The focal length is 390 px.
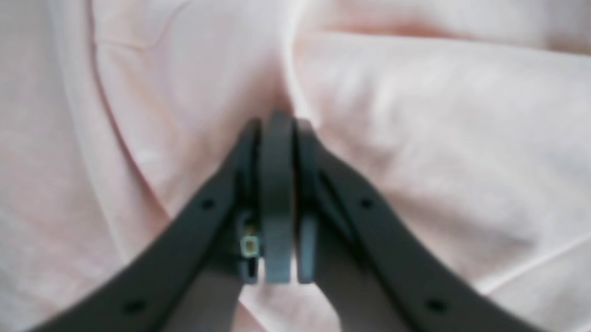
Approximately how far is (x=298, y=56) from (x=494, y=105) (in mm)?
80

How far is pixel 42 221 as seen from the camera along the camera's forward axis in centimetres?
13.5

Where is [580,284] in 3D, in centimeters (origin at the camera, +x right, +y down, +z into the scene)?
(11.3, 4.7, 15.5)

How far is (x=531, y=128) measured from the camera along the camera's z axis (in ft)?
0.510

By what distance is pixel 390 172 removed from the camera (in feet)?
0.502

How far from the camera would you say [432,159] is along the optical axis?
153mm

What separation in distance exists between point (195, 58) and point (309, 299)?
0.101 m

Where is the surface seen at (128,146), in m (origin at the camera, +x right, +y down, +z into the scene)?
(-0.064, -0.008, 0.148)

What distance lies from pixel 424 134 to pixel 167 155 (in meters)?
0.100

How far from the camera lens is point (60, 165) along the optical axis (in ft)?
0.450

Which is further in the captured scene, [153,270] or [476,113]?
[476,113]

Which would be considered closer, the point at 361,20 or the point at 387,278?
the point at 387,278

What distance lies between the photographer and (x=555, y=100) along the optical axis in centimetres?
15.4

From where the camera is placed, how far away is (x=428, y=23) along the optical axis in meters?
0.161

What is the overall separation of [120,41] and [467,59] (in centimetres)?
13.6

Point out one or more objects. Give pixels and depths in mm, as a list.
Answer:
- T-shirt (471, 124): 155 mm

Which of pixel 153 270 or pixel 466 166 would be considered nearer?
pixel 153 270

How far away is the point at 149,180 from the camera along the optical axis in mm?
147
